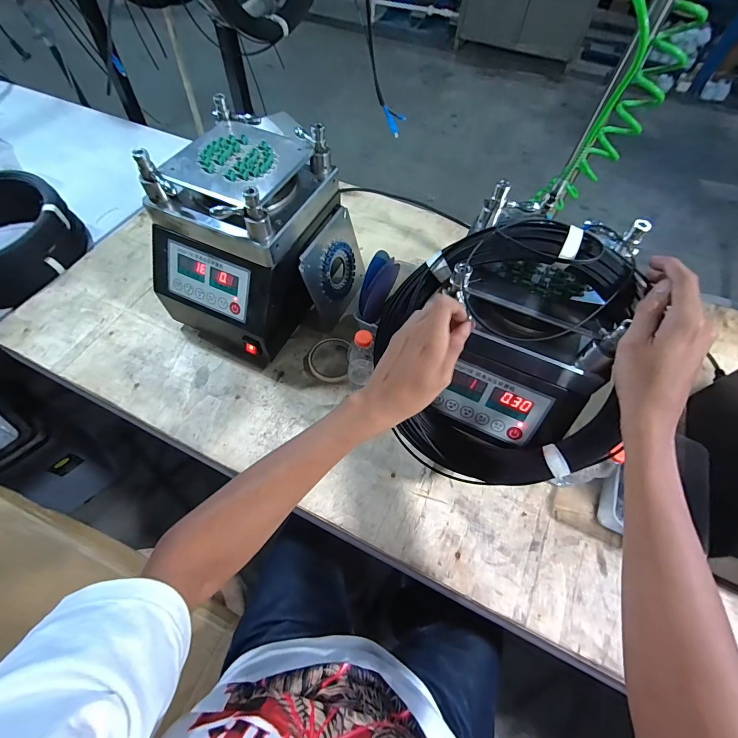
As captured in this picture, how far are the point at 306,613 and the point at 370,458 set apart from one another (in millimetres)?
241

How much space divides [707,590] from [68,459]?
1422 mm

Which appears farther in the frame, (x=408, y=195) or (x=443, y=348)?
(x=408, y=195)

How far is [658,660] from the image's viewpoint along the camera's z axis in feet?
0.91

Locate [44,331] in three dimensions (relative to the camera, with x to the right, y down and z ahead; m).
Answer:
(-0.619, -0.072, 0.690)

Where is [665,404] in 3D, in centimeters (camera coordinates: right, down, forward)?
(26.5, 3.1, 32.4)

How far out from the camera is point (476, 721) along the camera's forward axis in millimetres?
493

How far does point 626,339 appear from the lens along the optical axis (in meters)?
0.34

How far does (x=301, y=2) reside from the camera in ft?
2.63

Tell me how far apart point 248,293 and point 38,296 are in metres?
0.51

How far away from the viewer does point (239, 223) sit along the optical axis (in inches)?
19.55

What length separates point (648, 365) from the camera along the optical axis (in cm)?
32.6

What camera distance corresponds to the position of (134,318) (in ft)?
2.33

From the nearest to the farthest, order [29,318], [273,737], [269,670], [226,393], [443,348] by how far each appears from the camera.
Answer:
[273,737], [443,348], [269,670], [226,393], [29,318]

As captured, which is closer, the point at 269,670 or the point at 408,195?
the point at 269,670

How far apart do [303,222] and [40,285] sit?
61.1 centimetres

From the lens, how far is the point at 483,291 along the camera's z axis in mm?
417

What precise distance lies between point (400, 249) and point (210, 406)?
0.53 metres

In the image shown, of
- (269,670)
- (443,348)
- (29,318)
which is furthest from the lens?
(29,318)

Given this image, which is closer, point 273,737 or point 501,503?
point 273,737

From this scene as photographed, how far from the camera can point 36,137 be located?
3.496ft

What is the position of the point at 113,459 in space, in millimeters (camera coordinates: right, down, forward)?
(-902, 320, 1280)

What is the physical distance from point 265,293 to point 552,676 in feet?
4.29
